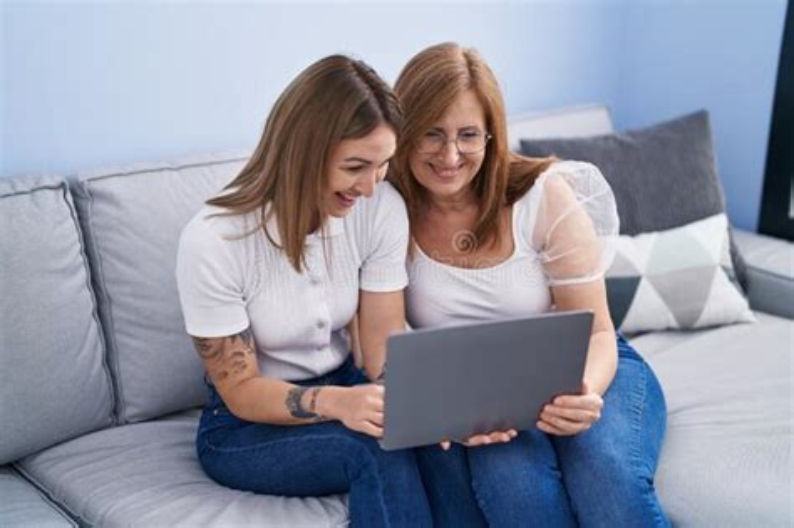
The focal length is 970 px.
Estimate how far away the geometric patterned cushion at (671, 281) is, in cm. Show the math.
Opposite edges: (613, 319), (741, 291)
True size ≈ 27.9 cm
Size in pixels = √((741 - 613)² + (319 - 291)²) = 131 px
Depth = focal length × true size / size in pixels = 970 × 27.9 / 131 = 206.6 cm
